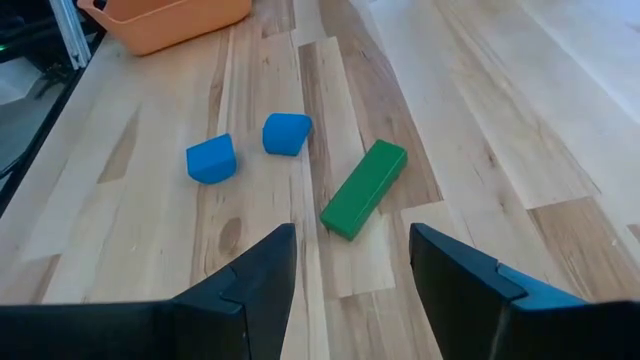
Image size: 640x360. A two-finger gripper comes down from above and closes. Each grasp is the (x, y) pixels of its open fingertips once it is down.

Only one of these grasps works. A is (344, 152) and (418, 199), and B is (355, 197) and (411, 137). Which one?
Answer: A

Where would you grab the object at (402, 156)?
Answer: [[339, 178], [395, 205]]

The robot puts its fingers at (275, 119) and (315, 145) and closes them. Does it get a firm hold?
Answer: Yes

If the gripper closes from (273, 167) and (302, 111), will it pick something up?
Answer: Yes

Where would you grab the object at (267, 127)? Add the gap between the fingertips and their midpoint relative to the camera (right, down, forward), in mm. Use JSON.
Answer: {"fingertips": [[254, 152], [325, 118]], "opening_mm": 67, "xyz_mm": [-31, -38, 277]}

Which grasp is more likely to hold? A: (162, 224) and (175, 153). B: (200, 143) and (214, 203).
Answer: B

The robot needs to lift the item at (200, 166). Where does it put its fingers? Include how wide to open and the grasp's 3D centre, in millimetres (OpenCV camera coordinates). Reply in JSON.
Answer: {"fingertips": [[180, 166], [263, 158]], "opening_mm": 81, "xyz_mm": [-91, -16, 278]}

